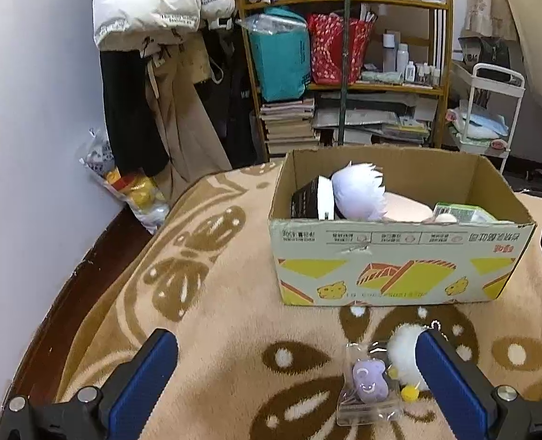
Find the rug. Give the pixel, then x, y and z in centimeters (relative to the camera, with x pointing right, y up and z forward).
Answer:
(207, 309), at (-7.4, -10.0, 31.6)

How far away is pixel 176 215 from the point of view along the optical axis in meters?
0.50

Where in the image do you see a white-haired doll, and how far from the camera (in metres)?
(358, 193), 0.291 metres

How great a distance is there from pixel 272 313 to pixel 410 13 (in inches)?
47.97

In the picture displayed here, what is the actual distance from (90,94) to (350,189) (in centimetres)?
107.8

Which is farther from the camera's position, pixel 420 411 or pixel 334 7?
pixel 334 7

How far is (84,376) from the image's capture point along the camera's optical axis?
0.895 feet

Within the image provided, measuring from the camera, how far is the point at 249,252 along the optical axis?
0.37 metres

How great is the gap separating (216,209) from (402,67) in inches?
34.73

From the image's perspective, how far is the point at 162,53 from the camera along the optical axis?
31.04 inches

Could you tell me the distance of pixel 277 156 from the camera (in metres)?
1.13

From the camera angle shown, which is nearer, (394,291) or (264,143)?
(394,291)

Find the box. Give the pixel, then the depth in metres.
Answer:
(396, 255), 0.225 metres

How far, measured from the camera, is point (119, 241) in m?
1.16

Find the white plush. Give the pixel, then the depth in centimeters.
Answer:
(403, 349), 20.7 centimeters

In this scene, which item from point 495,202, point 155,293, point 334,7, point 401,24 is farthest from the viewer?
point 401,24

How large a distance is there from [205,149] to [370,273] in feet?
3.06

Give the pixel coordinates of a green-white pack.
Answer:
(460, 213)

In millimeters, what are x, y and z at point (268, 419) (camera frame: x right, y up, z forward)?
(-6, -172, 211)

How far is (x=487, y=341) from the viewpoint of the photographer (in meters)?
0.22

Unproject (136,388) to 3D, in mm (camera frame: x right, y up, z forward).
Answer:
(-43, -50, 71)

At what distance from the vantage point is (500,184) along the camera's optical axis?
0.803 feet
